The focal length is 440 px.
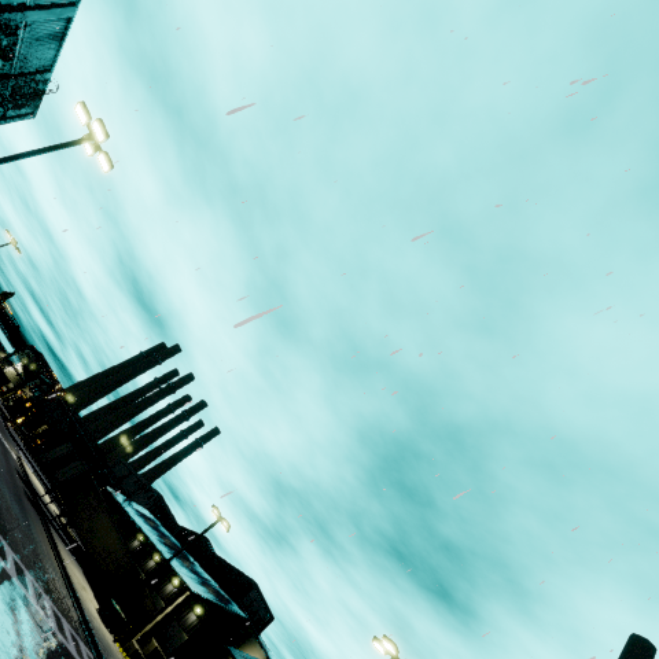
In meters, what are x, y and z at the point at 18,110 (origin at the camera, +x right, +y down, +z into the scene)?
(-24.62, -16.96, 33.42)

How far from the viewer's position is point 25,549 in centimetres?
1786

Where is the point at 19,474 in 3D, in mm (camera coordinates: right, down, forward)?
(-27376, 12810, 34854)

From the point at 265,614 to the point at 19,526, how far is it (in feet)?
86.7

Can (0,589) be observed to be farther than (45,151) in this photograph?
No

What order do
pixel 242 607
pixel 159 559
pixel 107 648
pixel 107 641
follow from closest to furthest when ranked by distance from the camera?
pixel 107 648, pixel 107 641, pixel 242 607, pixel 159 559

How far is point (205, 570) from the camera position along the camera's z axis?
129ft

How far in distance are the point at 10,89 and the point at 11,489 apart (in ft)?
88.6

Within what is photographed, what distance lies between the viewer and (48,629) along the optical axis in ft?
44.1

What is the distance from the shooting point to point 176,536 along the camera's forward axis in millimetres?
45031

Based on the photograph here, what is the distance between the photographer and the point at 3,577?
12.3 meters

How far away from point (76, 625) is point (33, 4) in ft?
99.2

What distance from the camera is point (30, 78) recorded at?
1132 inches

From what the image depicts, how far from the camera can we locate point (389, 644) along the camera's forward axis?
18815mm

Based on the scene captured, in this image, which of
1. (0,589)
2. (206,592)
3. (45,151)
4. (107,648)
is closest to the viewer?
(0,589)

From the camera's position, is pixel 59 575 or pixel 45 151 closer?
pixel 45 151

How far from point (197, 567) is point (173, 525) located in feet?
32.9

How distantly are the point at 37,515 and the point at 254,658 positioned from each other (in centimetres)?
2073

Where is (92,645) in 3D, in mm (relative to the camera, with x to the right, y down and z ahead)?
(-11215, 14912, 18351)

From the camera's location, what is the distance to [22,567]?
15.4 metres

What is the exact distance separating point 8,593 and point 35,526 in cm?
1626

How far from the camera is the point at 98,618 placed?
23.7 m

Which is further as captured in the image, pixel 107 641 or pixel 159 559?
pixel 159 559
